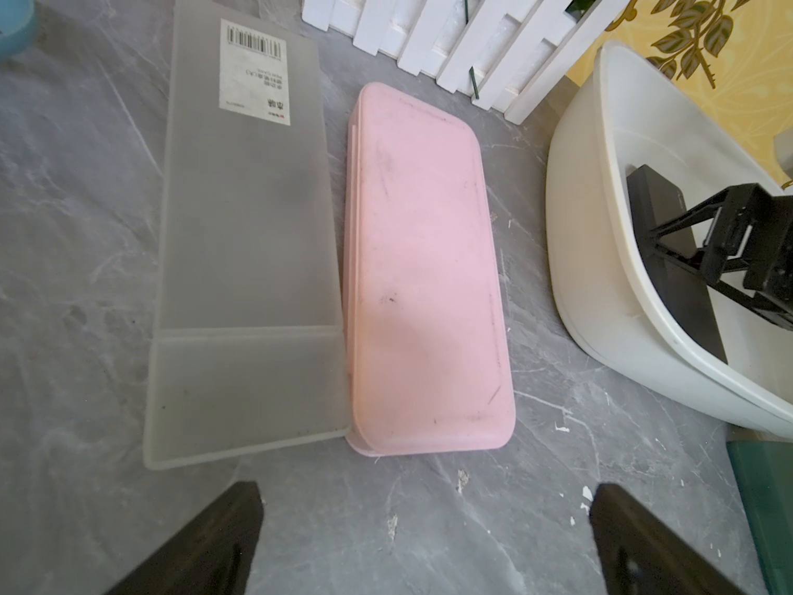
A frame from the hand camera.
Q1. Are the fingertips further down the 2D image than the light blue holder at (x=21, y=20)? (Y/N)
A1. Y

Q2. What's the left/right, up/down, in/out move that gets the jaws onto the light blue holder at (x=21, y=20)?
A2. left by 14.8 cm, up by 11.7 cm, forward by 9.8 cm

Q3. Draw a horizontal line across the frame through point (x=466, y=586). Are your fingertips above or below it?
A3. above

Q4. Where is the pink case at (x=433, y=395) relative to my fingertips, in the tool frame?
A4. right by 0.6 cm, down by 2.1 cm, forward by 6.6 cm

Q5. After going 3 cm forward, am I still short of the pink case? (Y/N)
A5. Y

